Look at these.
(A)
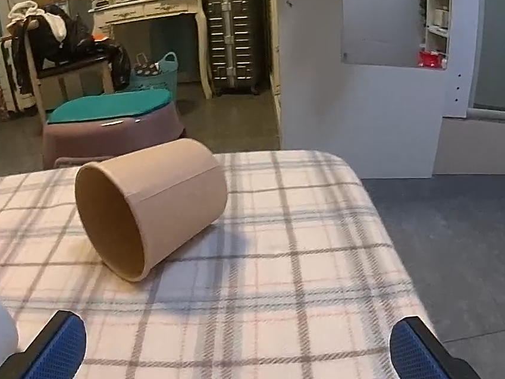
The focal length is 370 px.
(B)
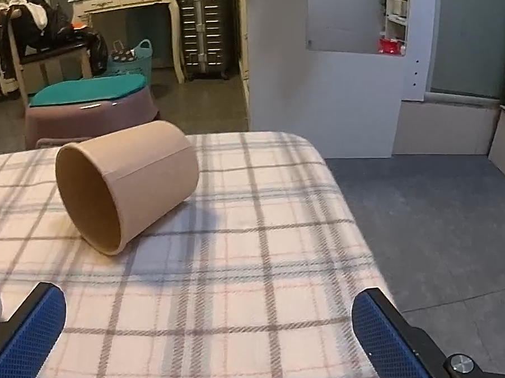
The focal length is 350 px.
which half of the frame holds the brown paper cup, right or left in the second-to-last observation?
left
